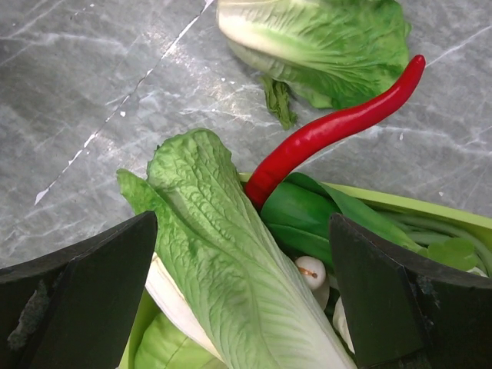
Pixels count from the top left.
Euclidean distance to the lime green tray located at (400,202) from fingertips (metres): 0.169
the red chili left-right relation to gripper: right
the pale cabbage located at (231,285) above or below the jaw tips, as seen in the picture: below
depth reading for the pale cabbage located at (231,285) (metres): 0.193
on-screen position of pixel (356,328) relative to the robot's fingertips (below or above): below
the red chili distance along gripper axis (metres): 0.077
